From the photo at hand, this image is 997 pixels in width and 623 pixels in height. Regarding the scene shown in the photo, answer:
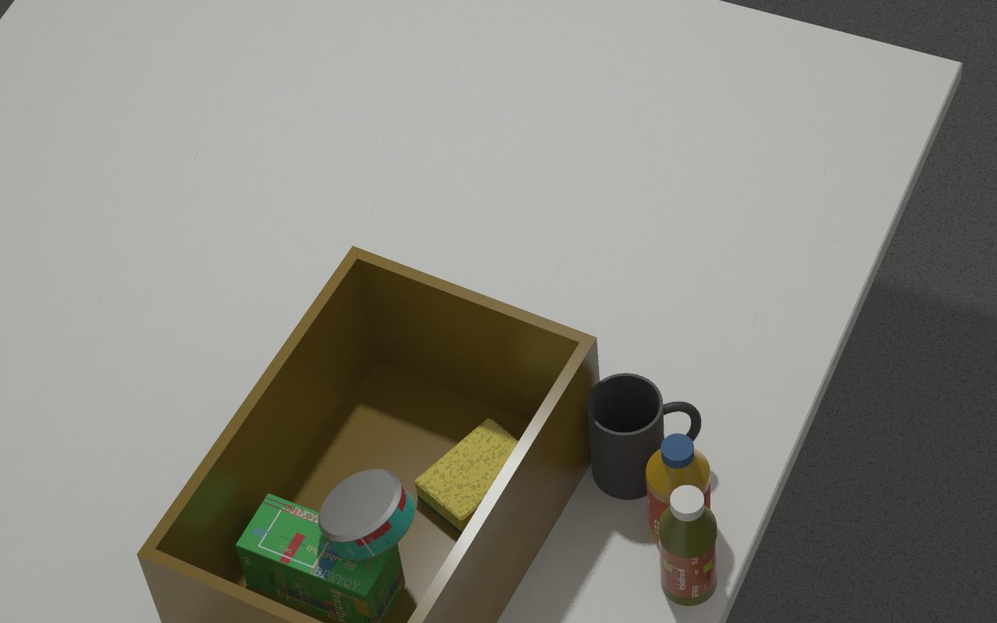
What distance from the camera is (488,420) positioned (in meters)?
2.36

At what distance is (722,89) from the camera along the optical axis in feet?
8.65

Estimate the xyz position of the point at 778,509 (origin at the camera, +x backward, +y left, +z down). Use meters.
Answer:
(-3.056, -0.351, 0.248)

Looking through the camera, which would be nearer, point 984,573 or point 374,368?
point 374,368

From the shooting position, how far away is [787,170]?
2563mm

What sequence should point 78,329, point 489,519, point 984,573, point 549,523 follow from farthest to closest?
point 984,573, point 78,329, point 549,523, point 489,519

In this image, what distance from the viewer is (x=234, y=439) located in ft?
7.23

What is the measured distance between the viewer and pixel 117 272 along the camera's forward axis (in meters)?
2.54

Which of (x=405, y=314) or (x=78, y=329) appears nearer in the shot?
(x=405, y=314)

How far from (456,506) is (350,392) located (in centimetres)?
18.7

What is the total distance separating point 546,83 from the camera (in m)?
2.66

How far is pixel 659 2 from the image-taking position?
2.72 meters

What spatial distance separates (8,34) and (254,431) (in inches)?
29.80

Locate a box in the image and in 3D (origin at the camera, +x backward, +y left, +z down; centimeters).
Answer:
(313, 566), at (-222.2, 16.9, 23.2)

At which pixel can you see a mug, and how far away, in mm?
[625, 415], 2334 mm

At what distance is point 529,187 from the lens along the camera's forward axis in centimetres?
257.4

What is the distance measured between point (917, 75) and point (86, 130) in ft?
2.97

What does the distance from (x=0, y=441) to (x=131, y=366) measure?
0.15 meters

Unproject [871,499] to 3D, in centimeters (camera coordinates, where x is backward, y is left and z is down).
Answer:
(-305.5, -46.8, 23.6)
